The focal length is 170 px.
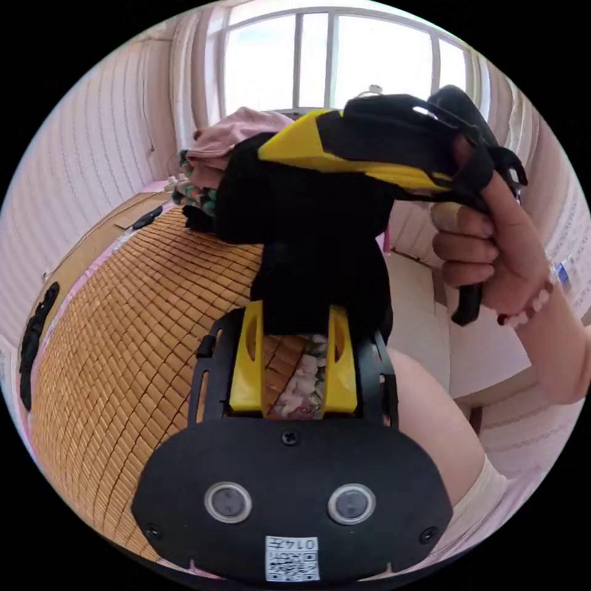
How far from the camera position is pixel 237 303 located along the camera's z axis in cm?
38.1

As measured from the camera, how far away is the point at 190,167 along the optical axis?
342 millimetres
